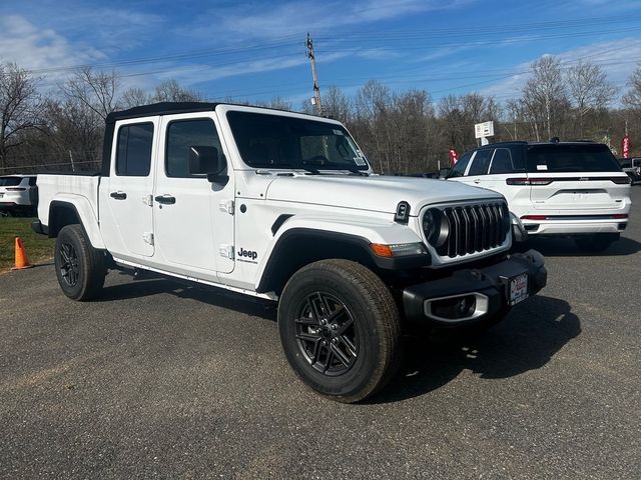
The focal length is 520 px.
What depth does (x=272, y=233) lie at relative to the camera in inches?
150

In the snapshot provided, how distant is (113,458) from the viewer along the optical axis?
285cm

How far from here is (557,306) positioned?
537 cm

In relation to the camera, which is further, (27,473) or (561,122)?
(561,122)

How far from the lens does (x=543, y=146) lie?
812 centimetres

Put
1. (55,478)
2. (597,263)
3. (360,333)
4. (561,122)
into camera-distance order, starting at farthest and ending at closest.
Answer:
1. (561,122)
2. (597,263)
3. (360,333)
4. (55,478)

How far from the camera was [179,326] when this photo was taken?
5.15 m

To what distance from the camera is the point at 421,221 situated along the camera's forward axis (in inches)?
129

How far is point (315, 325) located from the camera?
11.5 ft

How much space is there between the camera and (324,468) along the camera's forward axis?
269 centimetres

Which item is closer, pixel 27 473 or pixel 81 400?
pixel 27 473

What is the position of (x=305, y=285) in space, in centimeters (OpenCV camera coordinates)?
(-10, 30, 342)

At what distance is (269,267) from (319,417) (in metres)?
1.10

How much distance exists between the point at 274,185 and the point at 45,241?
406 inches

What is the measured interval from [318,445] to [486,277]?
1476mm

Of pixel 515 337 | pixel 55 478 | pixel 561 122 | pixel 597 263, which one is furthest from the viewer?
pixel 561 122

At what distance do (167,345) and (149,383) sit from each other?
831 mm

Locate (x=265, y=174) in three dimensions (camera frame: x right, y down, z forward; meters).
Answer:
(-0.43, -0.52, 4.12)

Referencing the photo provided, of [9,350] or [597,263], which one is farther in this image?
[597,263]

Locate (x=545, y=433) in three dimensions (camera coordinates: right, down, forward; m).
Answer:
(1.26, 1.08, 2.93)

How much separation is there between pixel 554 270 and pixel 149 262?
532cm

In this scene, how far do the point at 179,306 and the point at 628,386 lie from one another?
4353mm

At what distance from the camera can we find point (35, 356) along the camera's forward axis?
14.7ft
